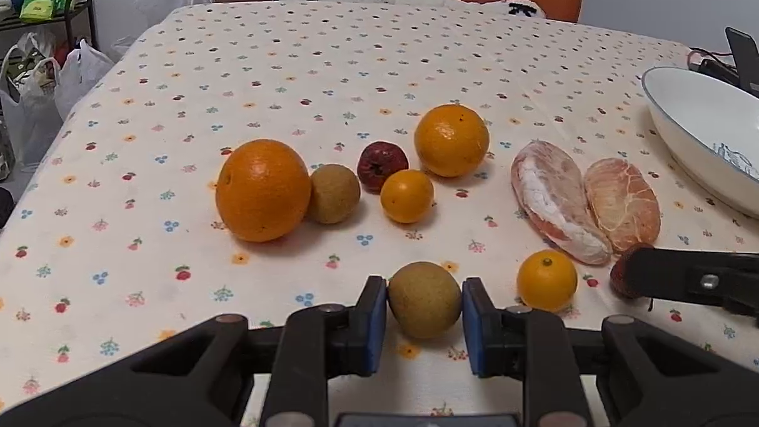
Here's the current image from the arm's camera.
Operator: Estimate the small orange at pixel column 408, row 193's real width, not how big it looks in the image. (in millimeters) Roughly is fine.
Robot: 24 mm
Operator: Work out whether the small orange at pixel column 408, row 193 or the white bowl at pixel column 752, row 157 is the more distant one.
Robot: The white bowl
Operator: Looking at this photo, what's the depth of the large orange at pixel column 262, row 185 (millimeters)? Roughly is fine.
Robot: 171 mm
